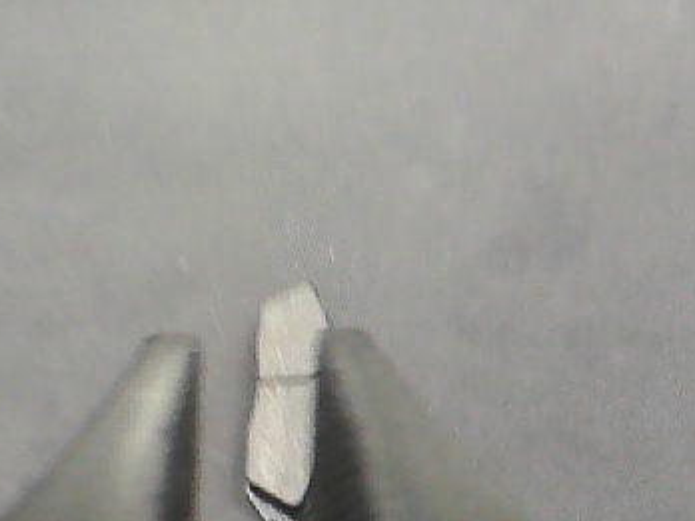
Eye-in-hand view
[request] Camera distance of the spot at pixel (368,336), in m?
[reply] 0.444 m or so.
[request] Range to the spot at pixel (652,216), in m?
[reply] Estimated at 0.477 m.
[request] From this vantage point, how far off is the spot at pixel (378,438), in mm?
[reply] Close to 92 mm.
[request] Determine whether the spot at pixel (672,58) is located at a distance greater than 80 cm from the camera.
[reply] nope
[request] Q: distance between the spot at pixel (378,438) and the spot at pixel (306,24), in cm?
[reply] Estimated: 54.0 cm.
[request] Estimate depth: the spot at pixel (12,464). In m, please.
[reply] Its depth is about 0.413 m.
